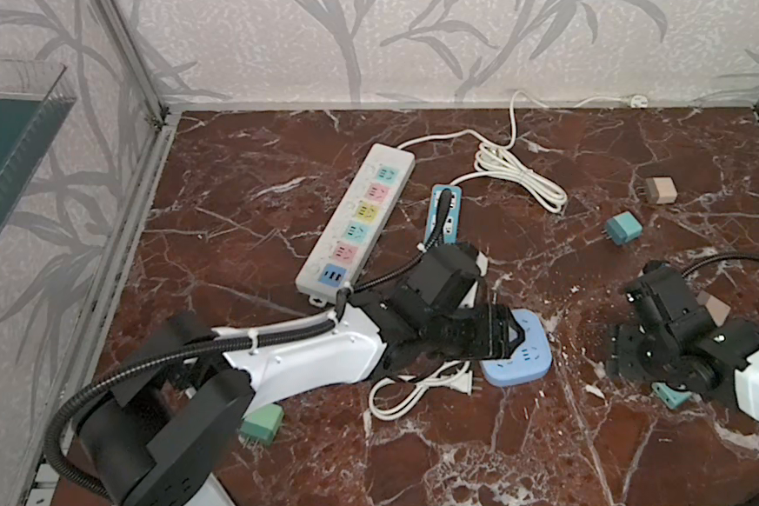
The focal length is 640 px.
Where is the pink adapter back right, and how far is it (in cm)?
(660, 189), 109.0 cm
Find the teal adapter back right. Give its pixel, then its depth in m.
(622, 228), 1.042 m
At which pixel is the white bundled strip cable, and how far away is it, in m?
(496, 160), 1.123 m
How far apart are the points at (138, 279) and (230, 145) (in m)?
0.30
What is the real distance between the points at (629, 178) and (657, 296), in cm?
48.4
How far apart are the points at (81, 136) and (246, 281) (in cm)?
36.5
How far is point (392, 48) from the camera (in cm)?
119.4
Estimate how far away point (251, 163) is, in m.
1.17
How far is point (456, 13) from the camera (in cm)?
113.4
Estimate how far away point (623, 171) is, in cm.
116.2
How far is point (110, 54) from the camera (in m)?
1.13
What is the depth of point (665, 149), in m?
1.19
